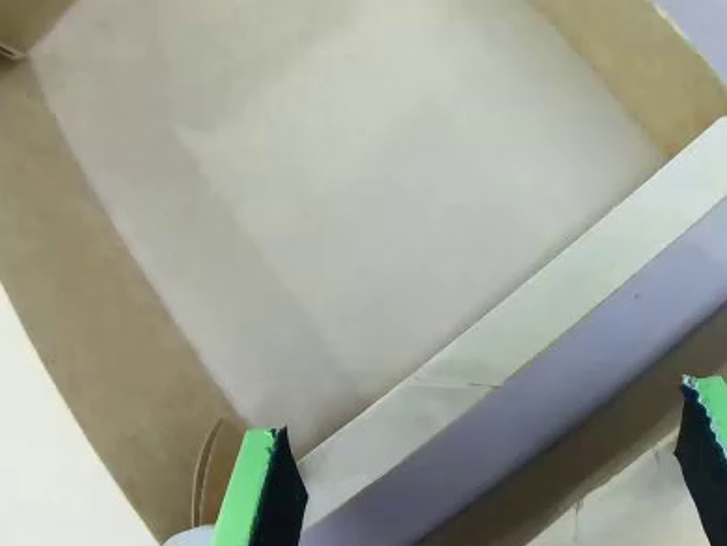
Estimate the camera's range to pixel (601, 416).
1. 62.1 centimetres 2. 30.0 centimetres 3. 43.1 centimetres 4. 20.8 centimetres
4.
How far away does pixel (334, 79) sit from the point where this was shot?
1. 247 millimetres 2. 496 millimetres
1.
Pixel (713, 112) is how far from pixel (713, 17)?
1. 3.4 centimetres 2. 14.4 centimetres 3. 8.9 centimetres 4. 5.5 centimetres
3.
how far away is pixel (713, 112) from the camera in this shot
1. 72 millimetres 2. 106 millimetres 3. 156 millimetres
3.
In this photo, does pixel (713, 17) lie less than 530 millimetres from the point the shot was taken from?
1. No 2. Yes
2.
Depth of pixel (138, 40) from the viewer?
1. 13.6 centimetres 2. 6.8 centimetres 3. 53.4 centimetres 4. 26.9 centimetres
4.
